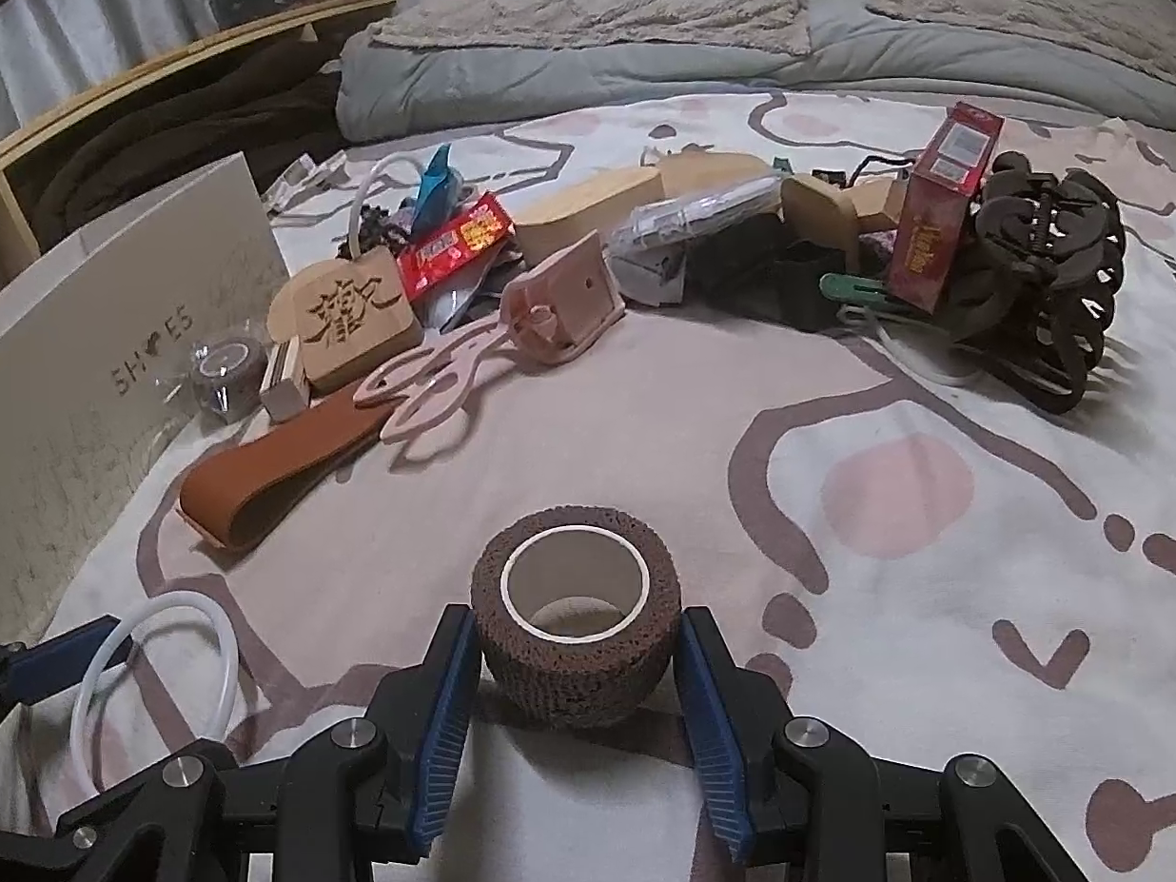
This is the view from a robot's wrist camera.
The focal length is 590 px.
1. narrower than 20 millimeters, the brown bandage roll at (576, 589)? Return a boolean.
false
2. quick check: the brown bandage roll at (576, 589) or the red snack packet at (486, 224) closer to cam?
brown bandage roll
